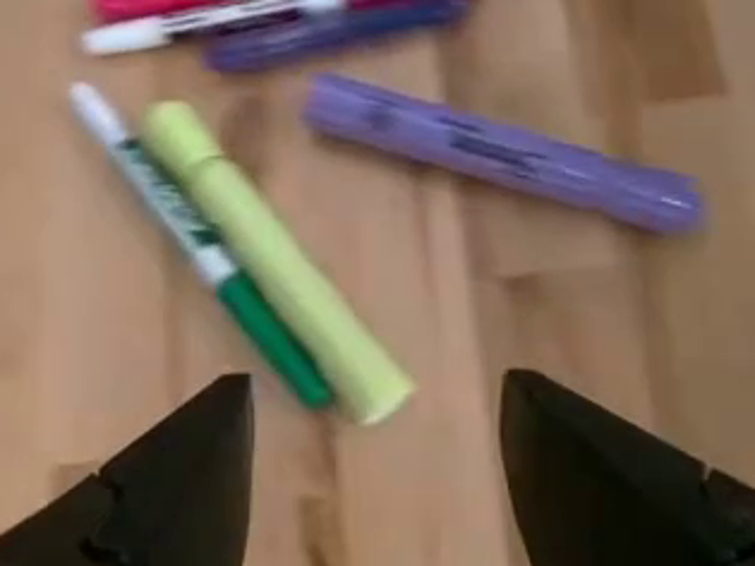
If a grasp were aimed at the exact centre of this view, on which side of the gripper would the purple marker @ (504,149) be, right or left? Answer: Right
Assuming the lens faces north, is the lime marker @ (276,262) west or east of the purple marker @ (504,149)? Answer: West
